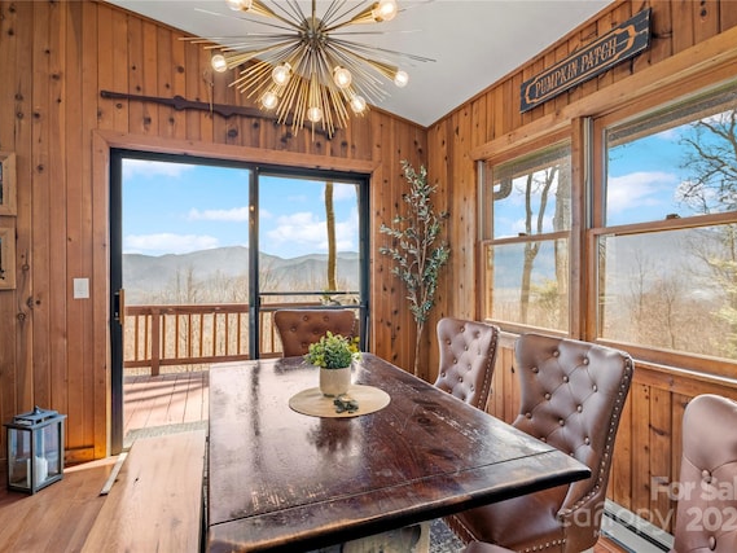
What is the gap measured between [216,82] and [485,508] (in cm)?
344

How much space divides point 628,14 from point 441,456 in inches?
95.6

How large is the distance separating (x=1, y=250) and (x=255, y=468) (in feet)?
9.07

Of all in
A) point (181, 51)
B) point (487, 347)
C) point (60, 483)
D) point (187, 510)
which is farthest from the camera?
point (181, 51)

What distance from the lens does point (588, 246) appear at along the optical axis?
7.65 feet

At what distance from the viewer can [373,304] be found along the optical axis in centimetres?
370

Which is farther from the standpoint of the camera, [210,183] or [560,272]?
[210,183]

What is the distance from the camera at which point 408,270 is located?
3.71 meters

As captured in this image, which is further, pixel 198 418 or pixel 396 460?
pixel 198 418

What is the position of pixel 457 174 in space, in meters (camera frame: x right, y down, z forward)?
(0.82, -0.94, 3.50)

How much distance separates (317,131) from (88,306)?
231 centimetres

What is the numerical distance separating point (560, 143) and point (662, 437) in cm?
186

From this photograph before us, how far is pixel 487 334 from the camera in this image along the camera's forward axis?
1.98 metres

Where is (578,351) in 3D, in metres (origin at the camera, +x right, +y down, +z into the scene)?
(0.84, 0.30, 1.52)

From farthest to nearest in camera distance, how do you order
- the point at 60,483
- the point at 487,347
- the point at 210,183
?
the point at 210,183 > the point at 60,483 > the point at 487,347

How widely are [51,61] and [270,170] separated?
5.40ft

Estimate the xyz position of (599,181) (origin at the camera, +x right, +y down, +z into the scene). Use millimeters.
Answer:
(1402, -576, 2319)

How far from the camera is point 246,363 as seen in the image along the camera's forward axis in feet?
7.53

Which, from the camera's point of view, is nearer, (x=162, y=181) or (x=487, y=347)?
(x=487, y=347)

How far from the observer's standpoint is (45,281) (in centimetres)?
272

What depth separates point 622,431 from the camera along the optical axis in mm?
2087

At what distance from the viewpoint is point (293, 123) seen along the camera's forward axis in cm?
335

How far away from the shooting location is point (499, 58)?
2.72 meters
